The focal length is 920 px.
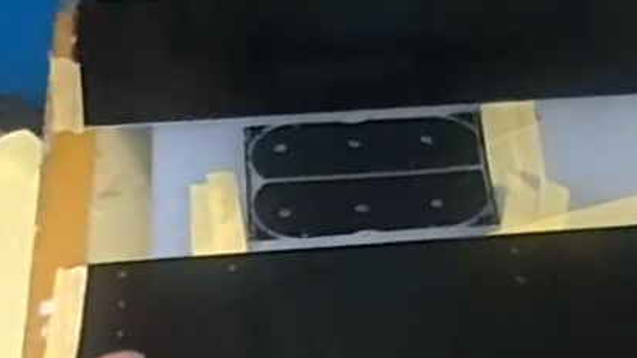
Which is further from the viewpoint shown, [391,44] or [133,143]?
[391,44]

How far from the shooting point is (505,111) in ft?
2.133

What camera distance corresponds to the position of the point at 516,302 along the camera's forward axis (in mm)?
603

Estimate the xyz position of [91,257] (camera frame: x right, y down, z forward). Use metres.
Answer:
(-0.147, 0.051, 0.600)

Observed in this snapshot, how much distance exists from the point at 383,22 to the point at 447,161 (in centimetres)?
20.5

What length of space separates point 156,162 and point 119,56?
0.676ft

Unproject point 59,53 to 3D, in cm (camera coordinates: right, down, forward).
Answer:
(-18.8, -9.1, 67.4)

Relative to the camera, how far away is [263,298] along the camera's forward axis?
1.917 ft

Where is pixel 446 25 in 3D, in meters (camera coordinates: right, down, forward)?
(0.109, -0.131, 0.785)

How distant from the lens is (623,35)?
734mm

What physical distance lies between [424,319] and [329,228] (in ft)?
0.282

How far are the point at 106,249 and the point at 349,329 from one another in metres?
0.165

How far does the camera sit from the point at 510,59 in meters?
0.778

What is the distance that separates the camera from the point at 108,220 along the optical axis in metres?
0.610

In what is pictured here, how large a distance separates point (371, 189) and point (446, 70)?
0.210 metres

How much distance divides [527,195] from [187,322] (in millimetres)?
239

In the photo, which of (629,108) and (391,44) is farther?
(391,44)

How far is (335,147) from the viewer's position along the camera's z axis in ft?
2.094

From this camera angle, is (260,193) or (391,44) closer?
(260,193)

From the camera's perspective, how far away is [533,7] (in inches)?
29.83

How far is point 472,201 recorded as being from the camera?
0.620 m
